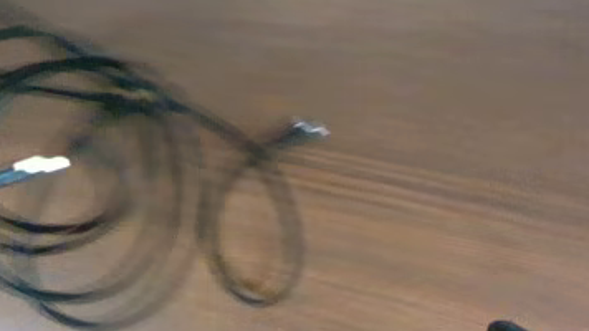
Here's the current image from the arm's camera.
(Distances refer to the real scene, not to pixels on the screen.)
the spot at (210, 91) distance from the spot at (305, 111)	92 millimetres
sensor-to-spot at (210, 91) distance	488 millimetres
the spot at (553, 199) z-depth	399 millimetres
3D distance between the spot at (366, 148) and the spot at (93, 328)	262 millimetres
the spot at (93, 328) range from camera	417 millimetres
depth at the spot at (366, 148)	439 millimetres
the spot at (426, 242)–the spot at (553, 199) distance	91 millimetres
